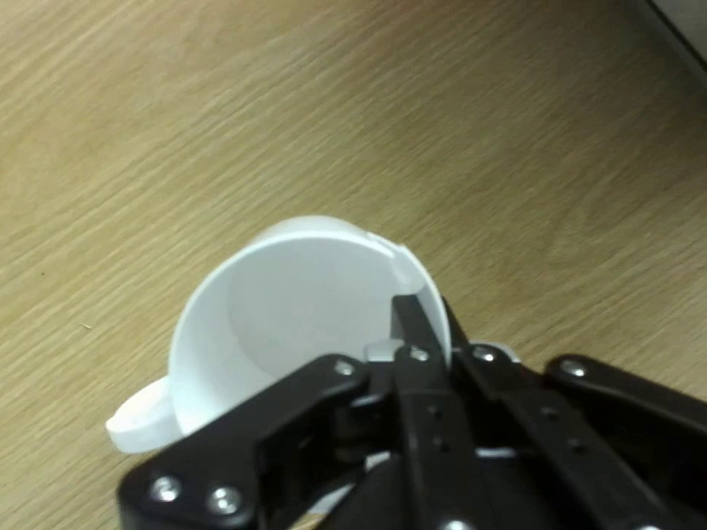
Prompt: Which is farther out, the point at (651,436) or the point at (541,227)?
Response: The point at (541,227).

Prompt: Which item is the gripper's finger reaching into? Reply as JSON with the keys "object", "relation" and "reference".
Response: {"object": "gripper finger", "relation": "in", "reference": "white mug"}

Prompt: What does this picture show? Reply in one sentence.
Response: A black robotic gripper is holding a white mug by its rim above a surface with a light wood grain.

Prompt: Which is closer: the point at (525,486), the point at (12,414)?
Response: The point at (525,486).

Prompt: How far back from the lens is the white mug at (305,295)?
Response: 18.9 centimetres.

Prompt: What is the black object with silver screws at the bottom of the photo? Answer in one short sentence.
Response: It is a robotic gripper.

